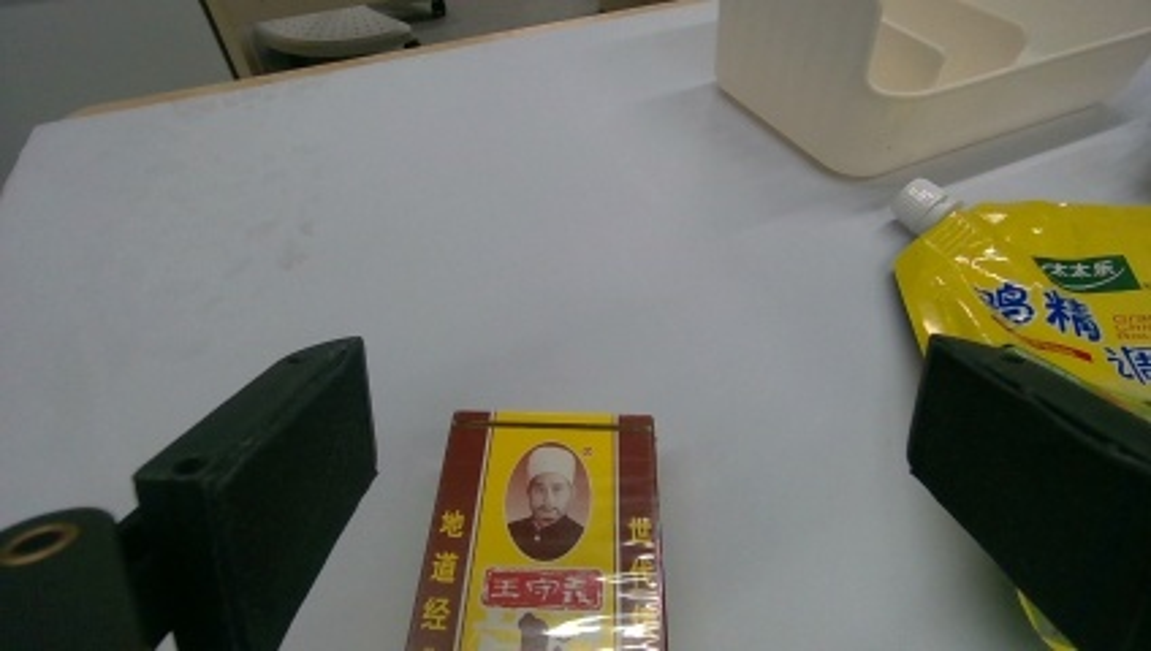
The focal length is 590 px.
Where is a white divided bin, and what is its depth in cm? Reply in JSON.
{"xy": [905, 93], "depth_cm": 24.8}
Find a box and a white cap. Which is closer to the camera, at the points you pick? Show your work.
Box: at (541, 573), depth ≈ 14.0 cm
White cap: at (924, 204), depth ≈ 25.0 cm
Comparison: 14.0 < 25.0
Closer to the camera: box
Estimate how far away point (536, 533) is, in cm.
14.7
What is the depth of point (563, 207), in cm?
27.8
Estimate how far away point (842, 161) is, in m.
0.283
